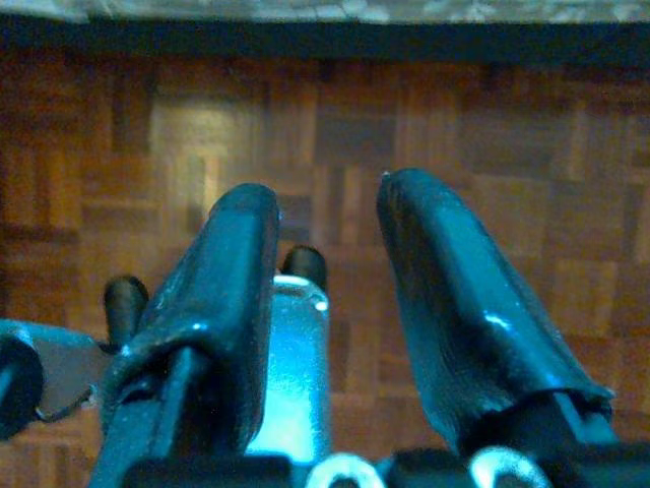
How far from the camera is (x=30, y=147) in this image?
648 millimetres

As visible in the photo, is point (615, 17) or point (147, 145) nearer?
point (615, 17)

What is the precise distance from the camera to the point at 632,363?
0.687 m

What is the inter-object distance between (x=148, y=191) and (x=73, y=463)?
0.504 meters

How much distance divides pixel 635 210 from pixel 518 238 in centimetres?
18.9

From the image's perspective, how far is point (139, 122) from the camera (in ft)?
2.104

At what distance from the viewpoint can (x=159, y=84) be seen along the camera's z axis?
0.631 m

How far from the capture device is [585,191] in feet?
2.127

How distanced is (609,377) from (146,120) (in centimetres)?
88.0

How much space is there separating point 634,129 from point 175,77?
72.4cm

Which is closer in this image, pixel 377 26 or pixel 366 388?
pixel 377 26

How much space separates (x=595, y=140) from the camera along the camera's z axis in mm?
635

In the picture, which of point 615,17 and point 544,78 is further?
point 544,78

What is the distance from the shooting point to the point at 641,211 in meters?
0.649

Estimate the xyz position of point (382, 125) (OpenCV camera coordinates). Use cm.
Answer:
(9.3, -18.7, 63.8)

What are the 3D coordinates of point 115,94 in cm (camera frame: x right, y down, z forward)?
(-32.7, -23.7, 63.3)

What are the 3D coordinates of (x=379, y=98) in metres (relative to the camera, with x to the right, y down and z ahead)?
(0.087, -0.228, 0.631)

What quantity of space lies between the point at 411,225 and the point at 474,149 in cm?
62.5

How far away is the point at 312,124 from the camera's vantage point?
639mm

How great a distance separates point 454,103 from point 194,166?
0.423 meters

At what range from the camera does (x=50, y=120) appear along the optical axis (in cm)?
64.1
